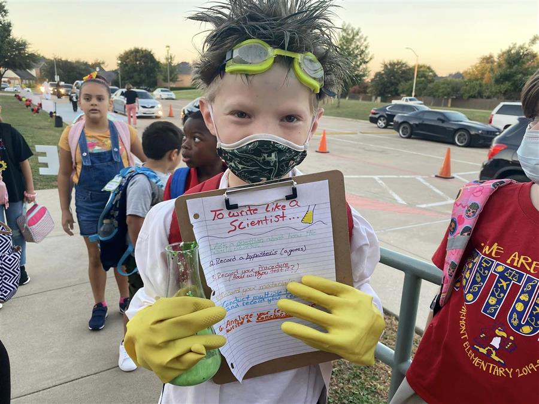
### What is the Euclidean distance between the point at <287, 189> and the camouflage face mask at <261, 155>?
about 0.069 meters

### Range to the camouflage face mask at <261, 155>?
about 0.673 meters

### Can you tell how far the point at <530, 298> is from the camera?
about 0.666 meters

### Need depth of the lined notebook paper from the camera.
about 0.637 meters

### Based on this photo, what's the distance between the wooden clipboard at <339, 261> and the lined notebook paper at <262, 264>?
about 0.101 meters

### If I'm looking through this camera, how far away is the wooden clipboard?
about 0.655 meters

